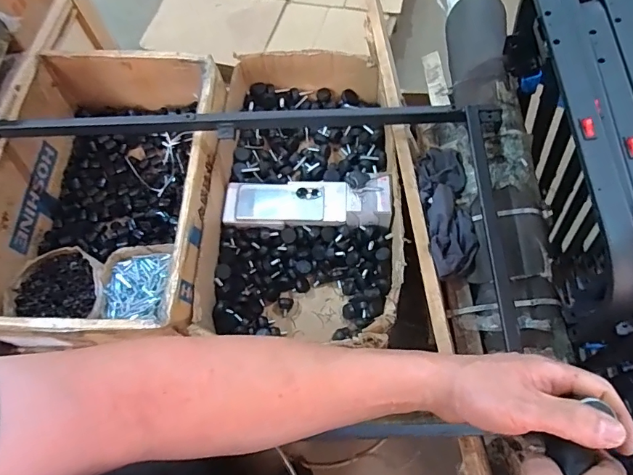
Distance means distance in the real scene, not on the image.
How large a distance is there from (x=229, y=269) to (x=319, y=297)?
171 mm

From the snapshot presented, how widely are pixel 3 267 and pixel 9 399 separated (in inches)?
23.34

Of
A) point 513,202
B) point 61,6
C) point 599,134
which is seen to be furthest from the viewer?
point 61,6

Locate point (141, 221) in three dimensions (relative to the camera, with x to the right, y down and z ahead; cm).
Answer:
(-33.9, -3.2, 88.8)

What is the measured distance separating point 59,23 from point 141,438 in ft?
4.396

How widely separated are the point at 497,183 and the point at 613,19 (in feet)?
0.852

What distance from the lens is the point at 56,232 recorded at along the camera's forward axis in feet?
2.895

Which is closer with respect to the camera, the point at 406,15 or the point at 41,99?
the point at 41,99

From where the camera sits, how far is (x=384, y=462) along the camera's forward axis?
1.318 metres

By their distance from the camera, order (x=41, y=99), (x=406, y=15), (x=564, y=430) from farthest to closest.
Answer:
1. (x=406, y=15)
2. (x=41, y=99)
3. (x=564, y=430)

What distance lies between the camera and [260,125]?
74.1cm

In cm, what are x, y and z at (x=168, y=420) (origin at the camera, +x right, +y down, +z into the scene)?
(-10.8, 13.4, 33.3)

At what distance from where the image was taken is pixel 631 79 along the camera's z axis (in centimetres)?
53.1

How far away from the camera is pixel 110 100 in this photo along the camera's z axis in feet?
3.085

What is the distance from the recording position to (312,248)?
825 millimetres

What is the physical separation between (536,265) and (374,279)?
10.88 inches

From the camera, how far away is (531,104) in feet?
2.886

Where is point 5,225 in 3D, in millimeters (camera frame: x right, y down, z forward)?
(-529, -20, 789)

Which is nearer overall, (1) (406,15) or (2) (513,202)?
(2) (513,202)

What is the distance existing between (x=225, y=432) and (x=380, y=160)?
2.137ft

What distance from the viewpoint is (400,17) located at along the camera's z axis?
1907 mm

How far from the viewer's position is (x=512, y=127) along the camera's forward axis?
28.86 inches

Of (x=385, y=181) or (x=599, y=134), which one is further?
(x=385, y=181)
